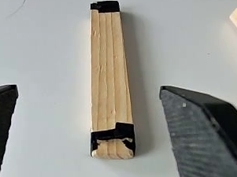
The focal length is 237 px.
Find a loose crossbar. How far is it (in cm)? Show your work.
Location: (111, 77)
Opposite edges: (90, 80), (128, 80)
Apparent size = 128 - 90 = 38 px
Physical size ≈ 2.4 cm
Distance from the camera = focal length · physical size / apparent size = 237 · 2.4 / 38 = 15.0 cm
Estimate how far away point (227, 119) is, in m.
0.063
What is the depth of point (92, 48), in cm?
17.1
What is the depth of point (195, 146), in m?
0.071
